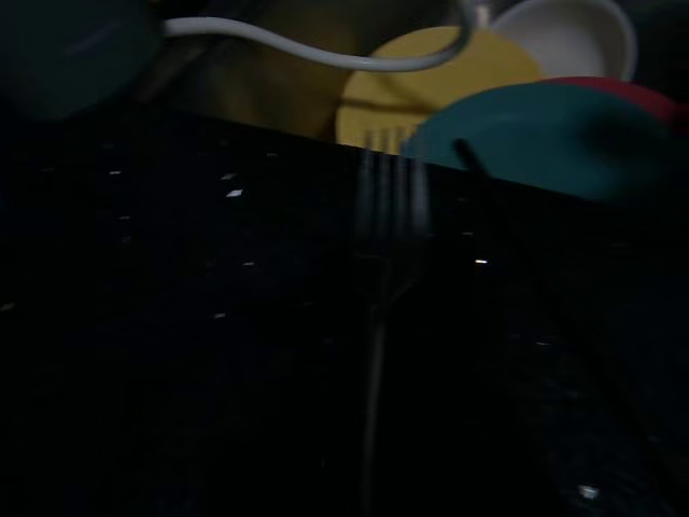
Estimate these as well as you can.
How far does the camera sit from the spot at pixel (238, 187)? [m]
0.179 metres
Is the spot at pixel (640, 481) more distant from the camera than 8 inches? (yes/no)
No
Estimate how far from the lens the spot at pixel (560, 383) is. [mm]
88 millimetres
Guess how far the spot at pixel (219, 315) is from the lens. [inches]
5.7 inches
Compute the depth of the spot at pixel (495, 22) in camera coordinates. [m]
0.433 metres
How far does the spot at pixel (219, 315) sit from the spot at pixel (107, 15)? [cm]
19.3 centimetres
